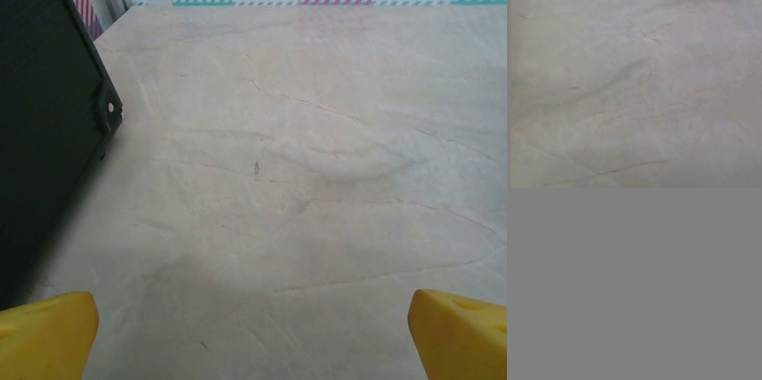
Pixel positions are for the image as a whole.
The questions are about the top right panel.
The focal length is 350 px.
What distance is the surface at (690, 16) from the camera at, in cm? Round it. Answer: About 24 centimetres
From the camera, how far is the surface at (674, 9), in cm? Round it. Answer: About 24 centimetres
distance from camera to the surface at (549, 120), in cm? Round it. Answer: About 19 centimetres
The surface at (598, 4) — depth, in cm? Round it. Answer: About 25 centimetres
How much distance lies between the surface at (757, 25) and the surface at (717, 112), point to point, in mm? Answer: About 80 millimetres
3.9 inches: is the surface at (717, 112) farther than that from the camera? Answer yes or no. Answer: Yes
